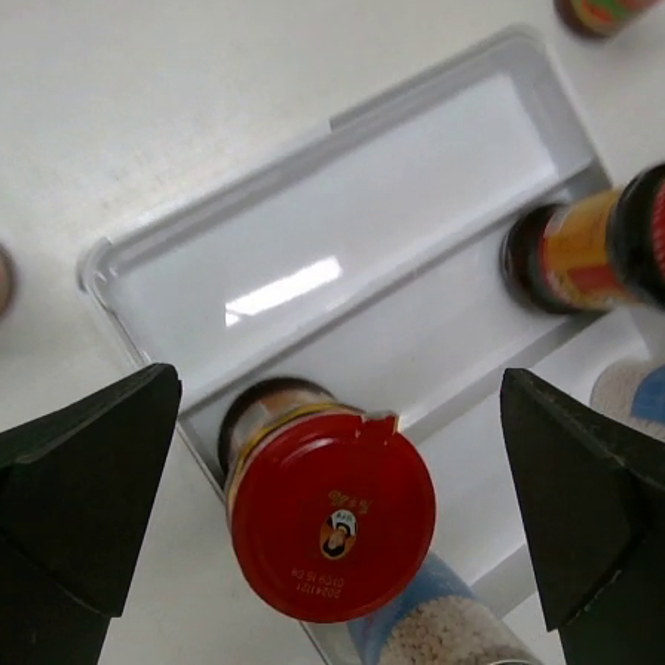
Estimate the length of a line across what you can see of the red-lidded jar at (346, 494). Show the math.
True size ≈ 6.5 cm
Endpoints: (227, 511), (431, 483)
Apparent size = sqrt((431 - 227)^2 + (511 - 483)^2) = 206 px
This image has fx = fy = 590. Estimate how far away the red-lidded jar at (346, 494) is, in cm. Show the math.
Depth = focal length * true size / apparent size = 590 * 6.5 / 206 = 18.6 cm
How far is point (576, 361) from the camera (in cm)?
35.7
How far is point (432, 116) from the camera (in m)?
0.335
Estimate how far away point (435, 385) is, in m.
0.333
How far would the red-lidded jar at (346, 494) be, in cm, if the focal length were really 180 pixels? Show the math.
Depth = focal length * true size / apparent size = 180 * 6.5 / 206 = 5.7 cm
